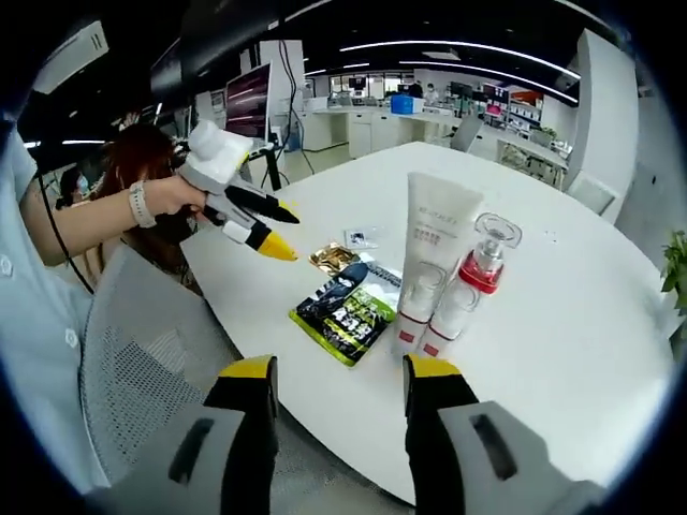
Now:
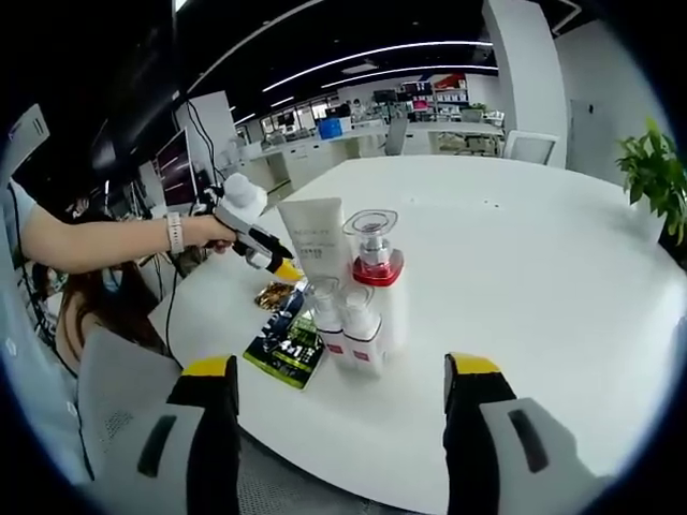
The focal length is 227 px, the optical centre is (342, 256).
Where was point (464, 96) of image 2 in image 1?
[537, 115]
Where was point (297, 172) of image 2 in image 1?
[357, 137]
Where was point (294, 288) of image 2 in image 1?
[357, 257]
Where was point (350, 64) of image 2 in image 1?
[434, 49]
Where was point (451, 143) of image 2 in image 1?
[512, 156]
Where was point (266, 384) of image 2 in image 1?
[311, 352]
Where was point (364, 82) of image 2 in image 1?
[443, 69]
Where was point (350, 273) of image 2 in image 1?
[458, 268]
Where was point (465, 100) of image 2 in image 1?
[537, 120]
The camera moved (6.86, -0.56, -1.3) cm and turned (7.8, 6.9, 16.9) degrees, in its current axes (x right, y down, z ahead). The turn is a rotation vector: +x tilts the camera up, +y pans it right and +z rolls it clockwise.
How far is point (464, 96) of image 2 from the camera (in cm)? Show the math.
Same point in image 1: (537, 115)
Lens distortion: too large to triangulate
Depth ≈ 368.6 cm
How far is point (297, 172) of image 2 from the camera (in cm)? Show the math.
Same point in image 1: (357, 137)
Lens distortion: too large to triangulate
Depth ≈ 293.1 cm
